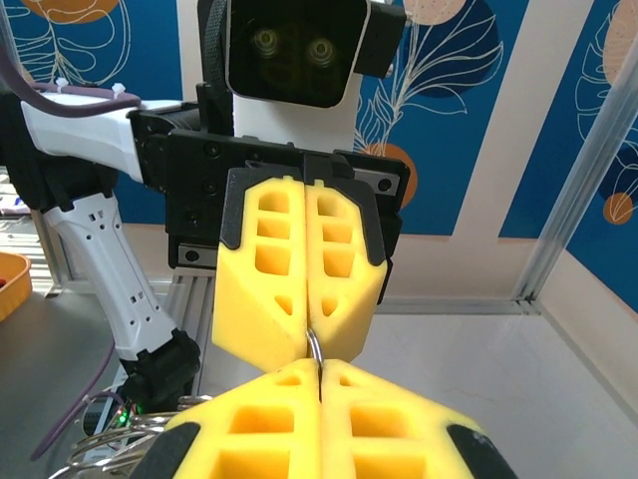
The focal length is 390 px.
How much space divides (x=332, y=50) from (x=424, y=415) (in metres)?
0.111

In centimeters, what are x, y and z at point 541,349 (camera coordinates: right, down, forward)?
(43.9, 21.5, 75.8)

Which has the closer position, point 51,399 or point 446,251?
point 51,399

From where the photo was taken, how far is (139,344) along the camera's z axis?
17.98 inches

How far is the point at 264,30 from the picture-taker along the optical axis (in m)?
0.122

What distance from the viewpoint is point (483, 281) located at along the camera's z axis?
921 millimetres

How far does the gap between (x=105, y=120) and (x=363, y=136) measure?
1.564 ft

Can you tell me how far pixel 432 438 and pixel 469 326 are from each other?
0.801 meters

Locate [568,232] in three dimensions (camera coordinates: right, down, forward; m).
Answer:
(0.537, -0.016, 0.829)

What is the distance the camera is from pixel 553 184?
2.606ft

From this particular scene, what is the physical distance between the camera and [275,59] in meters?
0.129

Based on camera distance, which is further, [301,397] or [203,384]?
[203,384]

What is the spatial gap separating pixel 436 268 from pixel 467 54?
44.5cm

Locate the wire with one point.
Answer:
[313, 346]

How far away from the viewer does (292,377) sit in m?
0.082

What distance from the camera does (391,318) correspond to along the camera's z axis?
78.7 centimetres

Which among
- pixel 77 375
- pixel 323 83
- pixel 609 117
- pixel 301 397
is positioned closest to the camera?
pixel 301 397

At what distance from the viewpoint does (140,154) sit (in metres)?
0.277
